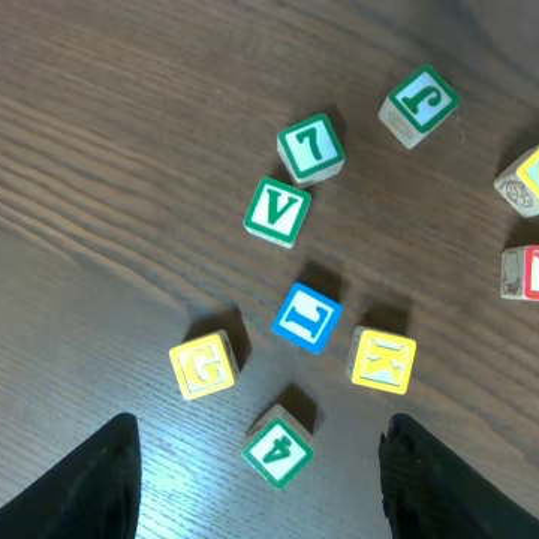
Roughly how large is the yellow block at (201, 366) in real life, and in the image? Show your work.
True size: about 3.2 cm
Opposite edges: (177, 375), (232, 356)
Size in pixels = sqrt((232 - 177)^2 + (375 - 356)^2) = 58 px
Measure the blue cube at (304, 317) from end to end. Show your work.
True size: about 3.0 cm
Opposite edges: (283, 306), (332, 331)
Size in pixels = sqrt((332 - 283)^2 + (331 - 306)^2) = 55 px
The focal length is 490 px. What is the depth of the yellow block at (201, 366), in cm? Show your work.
Distance from the camera = focal length * true size / size in pixels = 490 * 3.2 / 58 = 27.0 cm
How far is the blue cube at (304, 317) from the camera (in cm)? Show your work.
Distance from the camera = focal length * true size / size in pixels = 490 * 3.0 / 55 = 26.7 cm
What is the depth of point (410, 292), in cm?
29.3
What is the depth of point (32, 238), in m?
0.307
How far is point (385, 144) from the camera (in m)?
0.297
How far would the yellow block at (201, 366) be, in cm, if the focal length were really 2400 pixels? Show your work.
Distance from the camera = focal length * true size / size in pixels = 2400 * 3.2 / 58 = 132.4 cm
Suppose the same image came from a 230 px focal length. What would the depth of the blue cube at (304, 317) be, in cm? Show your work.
Distance from the camera = focal length * true size / size in pixels = 230 * 3.0 / 55 = 12.5 cm
